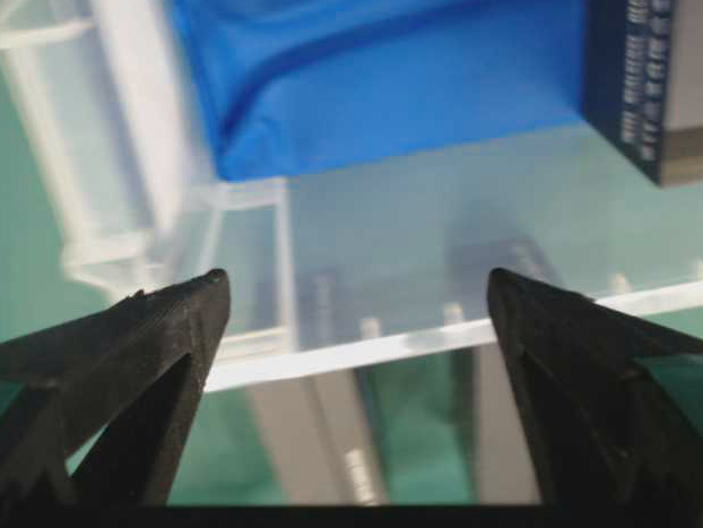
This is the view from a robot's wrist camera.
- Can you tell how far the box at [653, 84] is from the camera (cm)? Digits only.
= 27.5
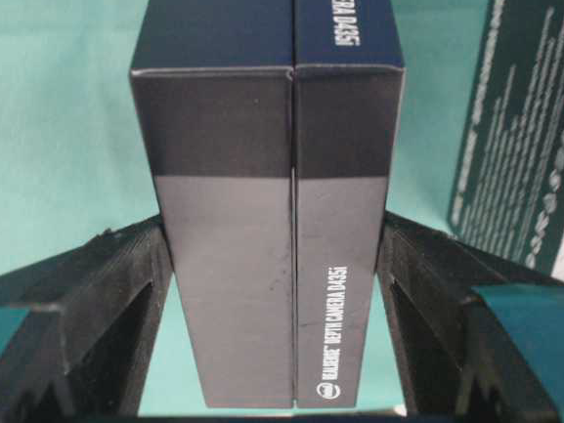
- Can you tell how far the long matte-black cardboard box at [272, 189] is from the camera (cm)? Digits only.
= 13.5
